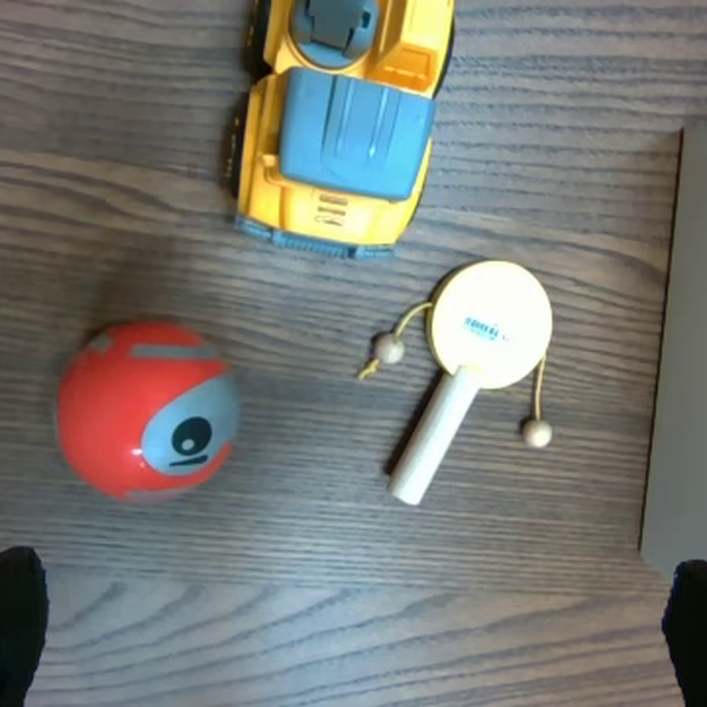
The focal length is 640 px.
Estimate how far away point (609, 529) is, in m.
0.292
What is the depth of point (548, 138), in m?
0.245
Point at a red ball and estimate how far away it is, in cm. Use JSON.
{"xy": [150, 401], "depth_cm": 18.5}
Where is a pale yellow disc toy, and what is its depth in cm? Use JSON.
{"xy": [489, 321], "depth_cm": 24.8}
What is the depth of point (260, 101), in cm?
19.0
